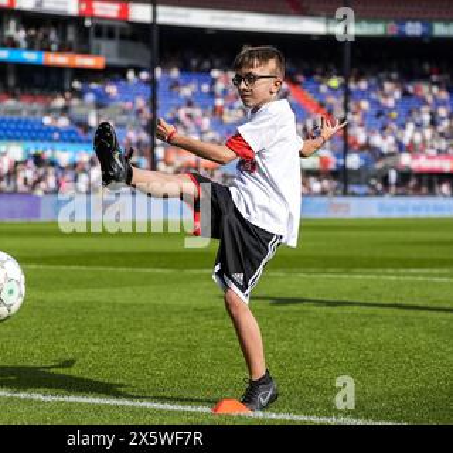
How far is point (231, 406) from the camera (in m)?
7.074
